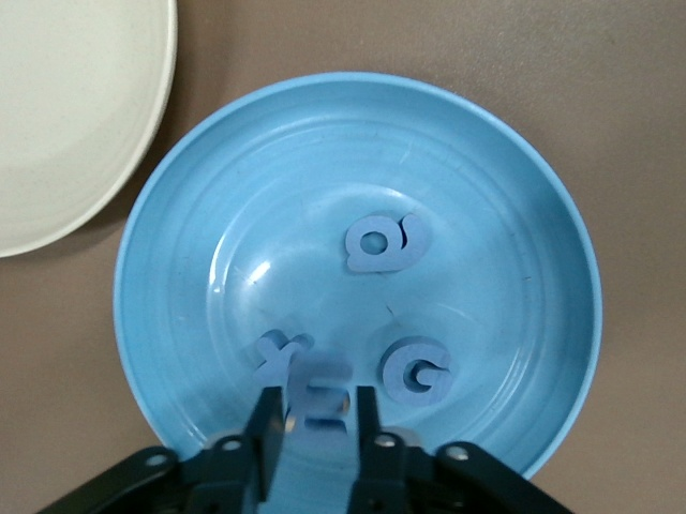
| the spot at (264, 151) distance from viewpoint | 7.0 in |
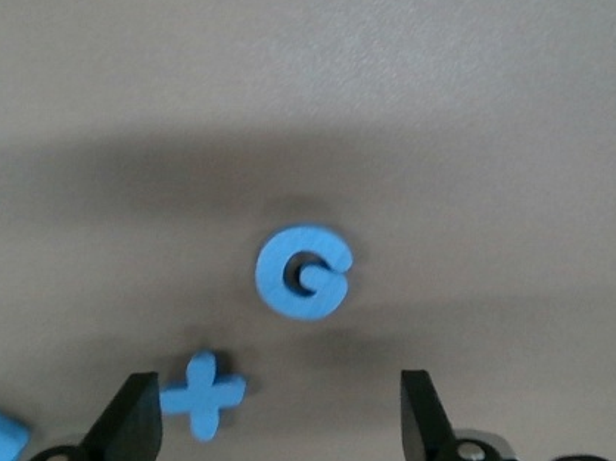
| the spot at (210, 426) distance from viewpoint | 7.9 in |
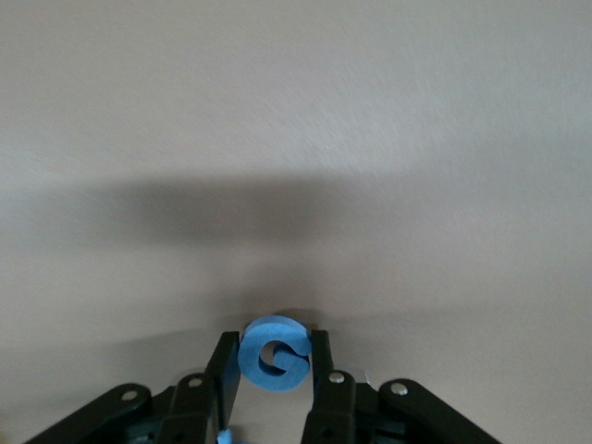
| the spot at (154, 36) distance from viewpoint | 5.7 in |
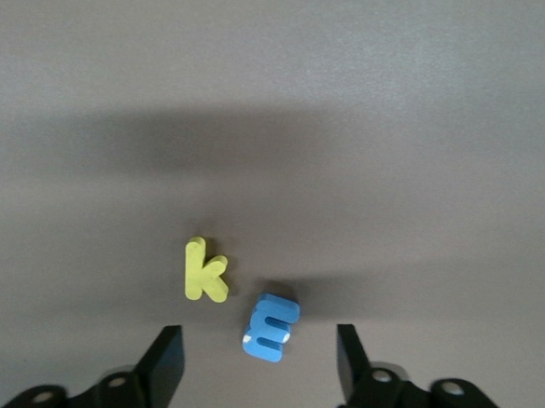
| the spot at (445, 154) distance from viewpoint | 6.8 in |
